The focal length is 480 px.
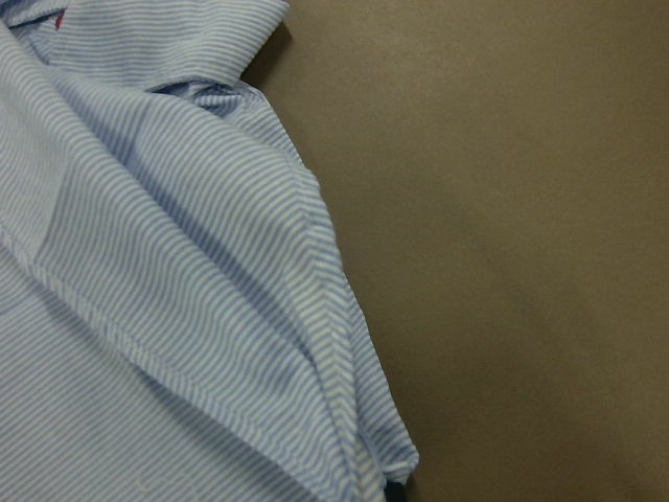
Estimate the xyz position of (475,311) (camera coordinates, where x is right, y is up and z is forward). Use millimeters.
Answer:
(54, -24, 187)

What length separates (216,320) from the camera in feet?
0.537

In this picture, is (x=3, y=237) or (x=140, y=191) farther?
(x=3, y=237)

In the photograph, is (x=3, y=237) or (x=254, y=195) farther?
(x=3, y=237)

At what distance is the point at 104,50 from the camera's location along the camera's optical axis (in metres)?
0.228

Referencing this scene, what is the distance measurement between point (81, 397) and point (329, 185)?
0.129 m

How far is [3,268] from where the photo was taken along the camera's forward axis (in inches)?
7.91

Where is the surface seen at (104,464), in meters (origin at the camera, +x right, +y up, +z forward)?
(-0.086, -0.080, 0.178)

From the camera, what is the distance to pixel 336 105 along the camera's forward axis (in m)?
0.214

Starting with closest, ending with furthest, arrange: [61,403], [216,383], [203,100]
[216,383] → [61,403] → [203,100]

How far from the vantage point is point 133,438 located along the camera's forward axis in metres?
0.181

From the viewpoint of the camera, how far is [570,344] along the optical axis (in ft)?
0.586

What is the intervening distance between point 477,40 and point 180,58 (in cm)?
13.0

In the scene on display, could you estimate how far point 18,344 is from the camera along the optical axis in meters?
0.192

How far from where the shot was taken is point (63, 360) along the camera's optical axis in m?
0.188

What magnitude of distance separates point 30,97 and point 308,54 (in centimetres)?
11.5

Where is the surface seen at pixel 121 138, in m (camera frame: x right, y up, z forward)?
(-0.085, 0.044, 0.191)

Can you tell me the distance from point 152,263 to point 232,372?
4.8 cm

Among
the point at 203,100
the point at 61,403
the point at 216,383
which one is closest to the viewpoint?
the point at 216,383

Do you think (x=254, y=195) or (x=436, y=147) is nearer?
(x=254, y=195)

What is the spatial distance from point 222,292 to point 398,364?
73 millimetres

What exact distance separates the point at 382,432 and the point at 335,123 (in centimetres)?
12.8

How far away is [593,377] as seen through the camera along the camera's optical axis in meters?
0.175
